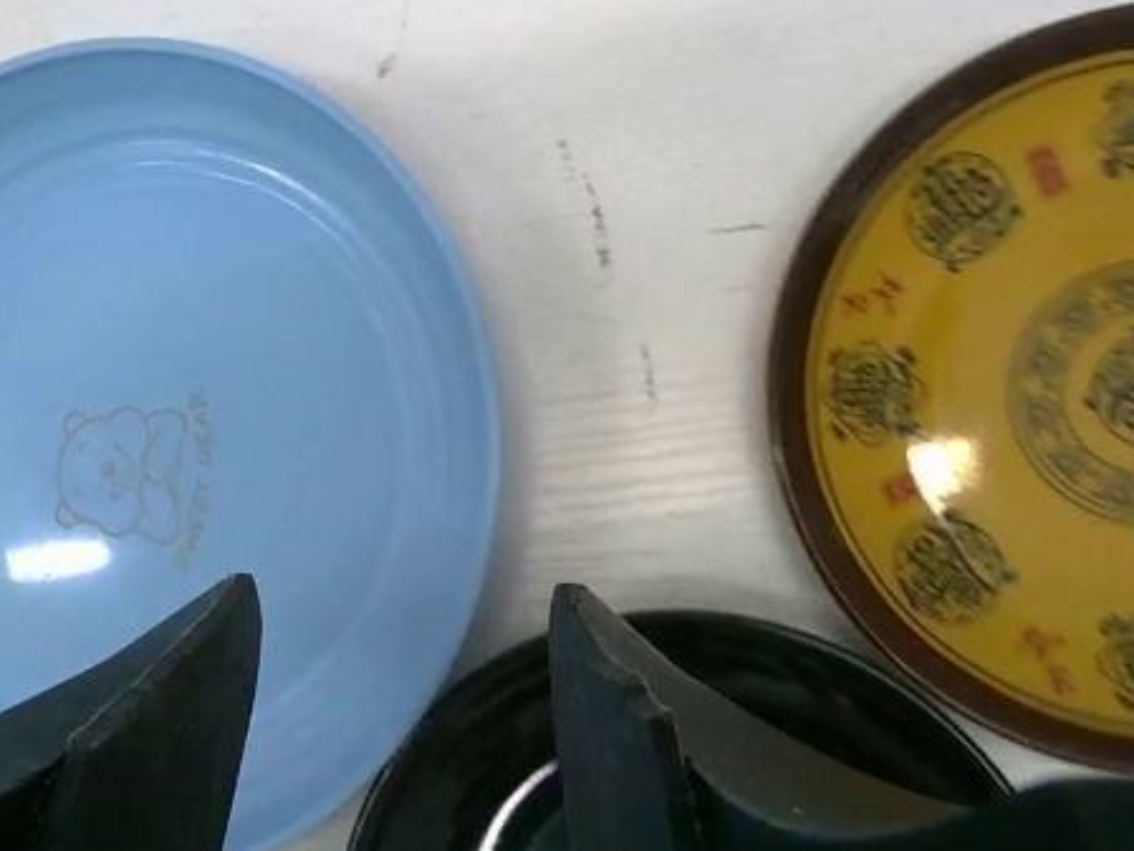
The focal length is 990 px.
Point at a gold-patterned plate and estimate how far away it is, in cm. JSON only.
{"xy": [1011, 362], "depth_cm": 20.7}
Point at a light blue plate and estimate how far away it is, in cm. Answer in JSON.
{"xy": [125, 337], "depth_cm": 25.8}
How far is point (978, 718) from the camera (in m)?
0.20
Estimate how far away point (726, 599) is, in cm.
22.0
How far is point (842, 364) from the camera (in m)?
0.21
